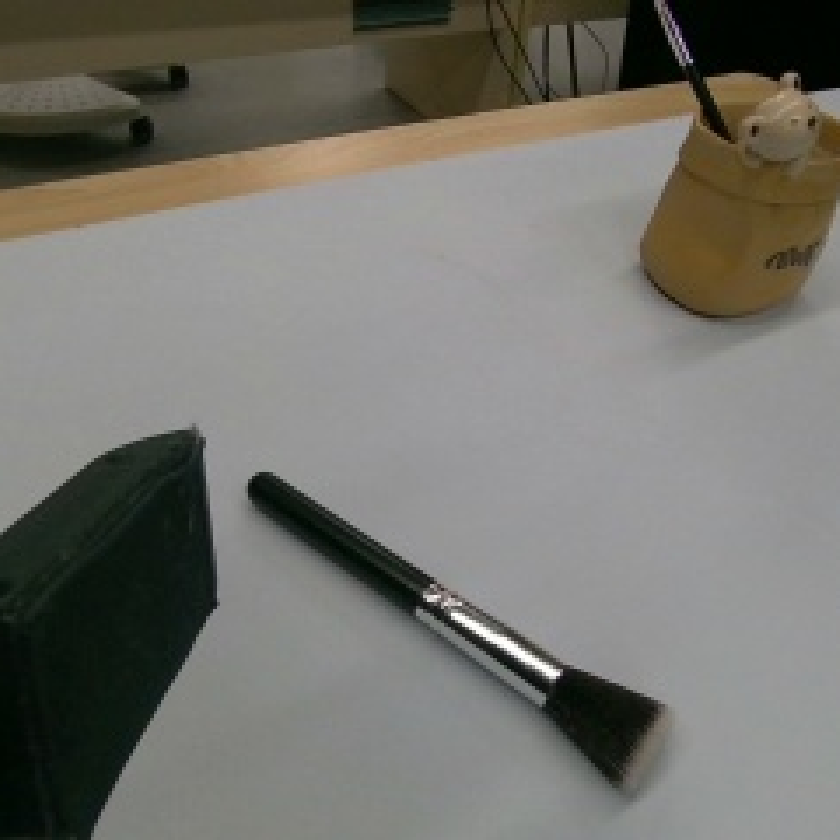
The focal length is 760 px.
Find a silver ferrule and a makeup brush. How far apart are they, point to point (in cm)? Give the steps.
Silver ferrule: at (467, 624), depth ≈ 21.9 cm
Makeup brush: at (610, 719), depth ≈ 19.8 cm
Offset across the image ≈ 4.2 cm
Depth offset = 21.9 − 19.8 = 2.1 cm
Total distance = √(offset across the image² + depth offset²) = √(4.2² + 2.1²) = 4.7 cm
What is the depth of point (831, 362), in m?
0.340
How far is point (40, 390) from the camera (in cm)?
28.9
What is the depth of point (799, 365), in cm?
33.7
